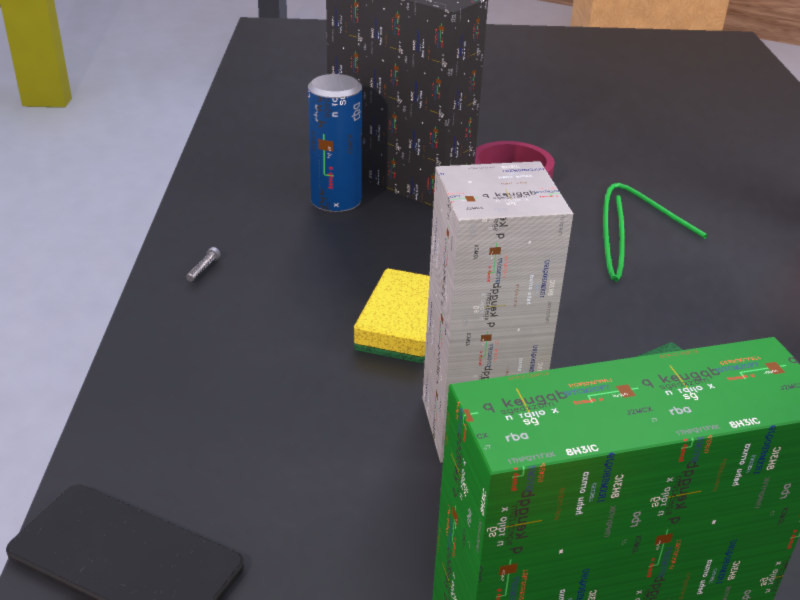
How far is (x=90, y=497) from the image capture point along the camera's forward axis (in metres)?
0.633

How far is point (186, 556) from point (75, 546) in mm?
72

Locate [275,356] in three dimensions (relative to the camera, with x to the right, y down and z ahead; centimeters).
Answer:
(-10.3, 4.7, 77.7)

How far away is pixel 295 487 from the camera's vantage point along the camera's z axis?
65.7 cm

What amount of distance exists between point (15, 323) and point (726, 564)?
1897mm

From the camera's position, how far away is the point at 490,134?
1147 millimetres

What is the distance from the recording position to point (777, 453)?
422 millimetres

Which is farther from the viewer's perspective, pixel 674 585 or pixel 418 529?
pixel 418 529

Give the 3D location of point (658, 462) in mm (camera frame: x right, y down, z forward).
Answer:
(112, 70, 404)

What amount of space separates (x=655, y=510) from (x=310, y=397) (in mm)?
364

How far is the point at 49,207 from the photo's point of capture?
98.06 inches

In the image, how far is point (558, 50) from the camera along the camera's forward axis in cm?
139.8

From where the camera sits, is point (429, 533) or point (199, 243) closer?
point (429, 533)

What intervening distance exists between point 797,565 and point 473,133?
53.7 cm

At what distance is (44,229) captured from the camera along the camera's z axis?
7.866ft

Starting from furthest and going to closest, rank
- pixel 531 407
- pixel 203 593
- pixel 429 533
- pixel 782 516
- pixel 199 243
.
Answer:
pixel 199 243
pixel 429 533
pixel 203 593
pixel 782 516
pixel 531 407

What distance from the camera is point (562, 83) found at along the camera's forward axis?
1291mm

